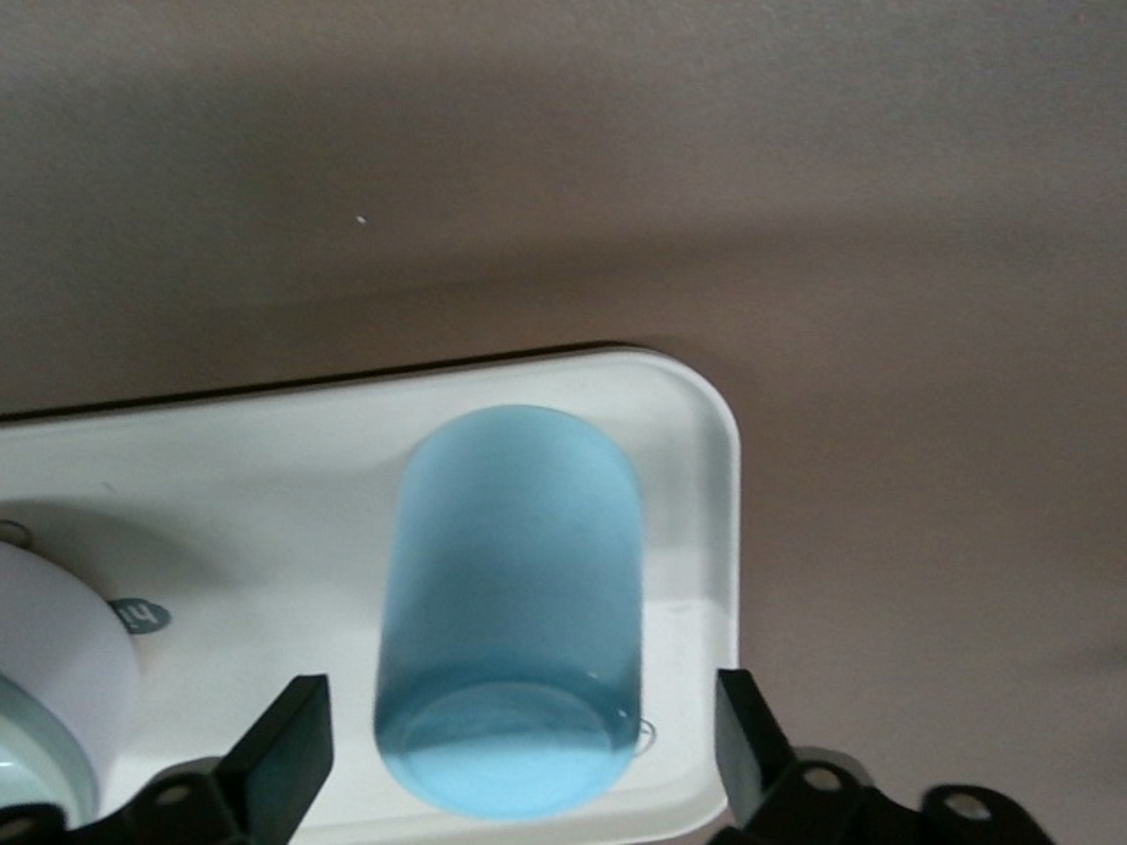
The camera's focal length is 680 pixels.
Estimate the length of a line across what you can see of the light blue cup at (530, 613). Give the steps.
Actual size ≈ 5.8 cm
Endpoints: (385, 601), (641, 623)
Apparent size = √((641 - 385)² + (623 - 601)²) = 257 px
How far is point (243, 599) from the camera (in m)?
0.22
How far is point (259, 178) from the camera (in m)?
0.16
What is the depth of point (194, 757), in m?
0.26
